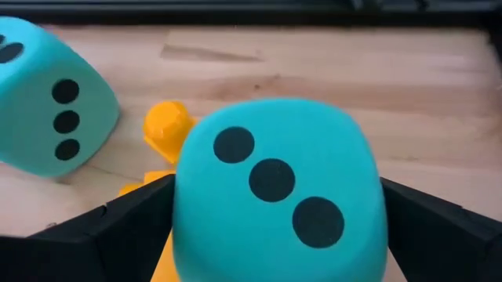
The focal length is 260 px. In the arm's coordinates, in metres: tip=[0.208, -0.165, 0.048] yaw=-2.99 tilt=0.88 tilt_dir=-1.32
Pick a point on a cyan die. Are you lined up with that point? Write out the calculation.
Cyan die: at (278, 199)
Spot straight below the gripper: (275, 185)
Gap right in the image ≈ 0.001 m
Gap up in the image ≈ -0.012 m
Image right, in the arm's axes = (cos(yaw), sin(yaw)) = (cos(-2.99), sin(-2.99)) = (-0.989, -0.151)
Image up, in the arm's axes = (-sin(yaw), cos(yaw)) = (0.151, -0.989)
Move = gap right * image right + gap up * image up = 0.001 * (-0.989, -0.151) + (-0.012) * (0.151, -0.989) = (-0.003, 0.012) m
Target = tip + move = (0.208, -0.165) + (-0.003, 0.012) = (0.205, -0.153) m
Length of the move = sqrt((-0.003)^2 + 0.012^2) = 0.012 m
Lined up (within 0.02 m)? 0.012 < 0.02, so yes
